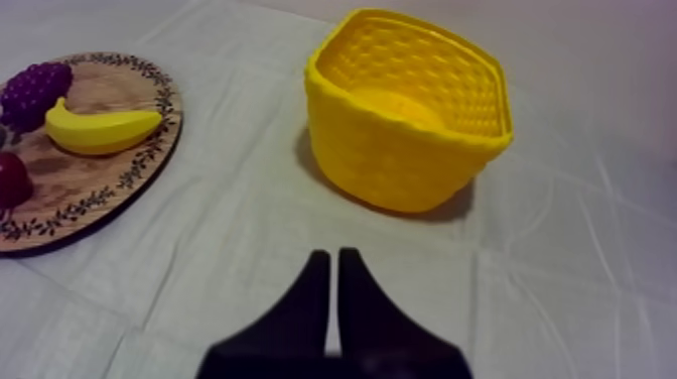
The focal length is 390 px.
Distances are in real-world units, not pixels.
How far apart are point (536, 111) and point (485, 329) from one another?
41.3cm

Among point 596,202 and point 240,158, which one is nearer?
point 240,158

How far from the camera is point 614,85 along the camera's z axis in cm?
56.7

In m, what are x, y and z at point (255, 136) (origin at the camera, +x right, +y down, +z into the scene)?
(-0.094, -0.055, 0.383)

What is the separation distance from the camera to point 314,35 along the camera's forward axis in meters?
0.554

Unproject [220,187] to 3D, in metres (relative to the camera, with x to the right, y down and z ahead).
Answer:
(-0.113, -0.003, 0.330)

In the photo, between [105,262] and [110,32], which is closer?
[105,262]

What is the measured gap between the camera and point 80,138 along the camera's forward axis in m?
0.293

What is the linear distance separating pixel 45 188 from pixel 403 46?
0.412m

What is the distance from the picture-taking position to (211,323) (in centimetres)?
25.0

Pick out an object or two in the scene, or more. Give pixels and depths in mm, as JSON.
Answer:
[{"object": "basket", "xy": [403, 121], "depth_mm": 273}, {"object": "banana", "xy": [100, 129], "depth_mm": 295}, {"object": "board", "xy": [111, 186], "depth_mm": 290}]

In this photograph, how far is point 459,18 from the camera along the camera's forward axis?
560 mm

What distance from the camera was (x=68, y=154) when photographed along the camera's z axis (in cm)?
30.9

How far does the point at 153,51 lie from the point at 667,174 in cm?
91.2

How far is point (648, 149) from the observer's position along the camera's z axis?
62.4 cm

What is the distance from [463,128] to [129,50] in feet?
1.440

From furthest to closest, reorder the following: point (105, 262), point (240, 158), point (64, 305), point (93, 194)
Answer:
point (240, 158) > point (93, 194) > point (105, 262) > point (64, 305)

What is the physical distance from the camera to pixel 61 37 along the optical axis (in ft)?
1.427
